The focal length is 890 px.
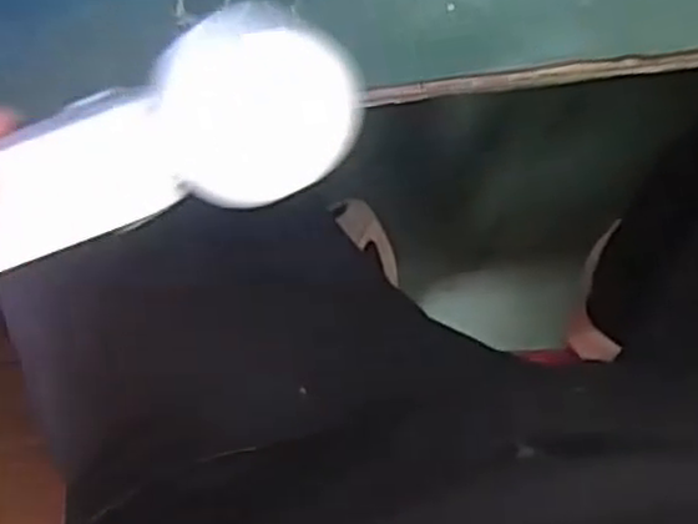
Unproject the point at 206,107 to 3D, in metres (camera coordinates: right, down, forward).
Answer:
(-0.048, -0.052, 0.297)

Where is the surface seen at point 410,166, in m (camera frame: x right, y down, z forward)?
(0.075, -0.116, 1.087)

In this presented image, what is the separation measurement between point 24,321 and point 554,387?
0.282 metres

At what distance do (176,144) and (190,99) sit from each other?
1.6 centimetres

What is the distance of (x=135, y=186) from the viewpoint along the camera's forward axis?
303mm

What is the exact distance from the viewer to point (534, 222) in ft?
3.444

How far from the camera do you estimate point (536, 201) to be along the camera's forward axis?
41.41 inches

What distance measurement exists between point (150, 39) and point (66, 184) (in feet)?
0.288

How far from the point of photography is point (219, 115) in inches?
11.77

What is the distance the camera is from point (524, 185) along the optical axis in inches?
41.00

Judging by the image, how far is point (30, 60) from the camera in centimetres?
35.3

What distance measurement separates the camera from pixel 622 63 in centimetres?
34.6

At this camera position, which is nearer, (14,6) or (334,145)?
(334,145)

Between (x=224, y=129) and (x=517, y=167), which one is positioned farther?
(x=517, y=167)

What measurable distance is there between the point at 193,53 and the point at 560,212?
832 mm

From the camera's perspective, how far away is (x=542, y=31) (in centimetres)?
34.8

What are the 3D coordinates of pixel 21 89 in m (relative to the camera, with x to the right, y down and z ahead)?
(-0.129, -0.068, 0.347)

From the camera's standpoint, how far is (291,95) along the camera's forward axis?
0.988 ft

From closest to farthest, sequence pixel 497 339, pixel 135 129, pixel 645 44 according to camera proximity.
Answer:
pixel 135 129 < pixel 645 44 < pixel 497 339

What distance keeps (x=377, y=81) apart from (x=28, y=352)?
261mm

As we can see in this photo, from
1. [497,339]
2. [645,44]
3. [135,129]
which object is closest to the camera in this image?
[135,129]

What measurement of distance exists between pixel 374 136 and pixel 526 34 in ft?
2.387

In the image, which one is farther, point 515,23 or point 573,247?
point 573,247
